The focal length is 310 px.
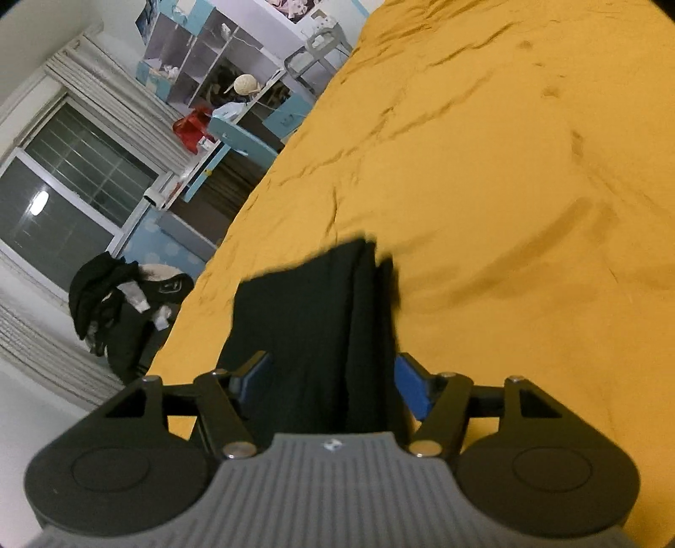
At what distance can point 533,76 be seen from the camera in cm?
32.4

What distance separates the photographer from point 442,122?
1.395 feet

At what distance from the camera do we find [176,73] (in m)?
1.906

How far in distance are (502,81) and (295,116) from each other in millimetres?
1630

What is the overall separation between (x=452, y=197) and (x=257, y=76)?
2219mm

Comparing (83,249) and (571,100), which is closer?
(571,100)

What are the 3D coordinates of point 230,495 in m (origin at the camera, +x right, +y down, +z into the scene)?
(-0.019, 0.040, 0.046)

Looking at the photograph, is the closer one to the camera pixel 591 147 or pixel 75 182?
pixel 591 147

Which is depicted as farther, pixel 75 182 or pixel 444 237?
pixel 75 182

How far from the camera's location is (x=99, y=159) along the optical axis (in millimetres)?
2219

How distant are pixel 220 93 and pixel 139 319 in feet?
6.264

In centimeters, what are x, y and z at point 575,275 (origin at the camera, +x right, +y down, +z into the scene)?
(17.7, -0.4, 18.2)

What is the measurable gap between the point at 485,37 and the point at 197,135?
2.351m

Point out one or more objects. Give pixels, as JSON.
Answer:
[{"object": "layered folds", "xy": [321, 329]}, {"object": "window", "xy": [63, 190]}]

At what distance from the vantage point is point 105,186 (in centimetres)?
228.8

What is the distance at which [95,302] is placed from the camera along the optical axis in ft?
5.335

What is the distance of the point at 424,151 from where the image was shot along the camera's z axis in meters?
0.413

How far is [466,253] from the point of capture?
0.893 feet
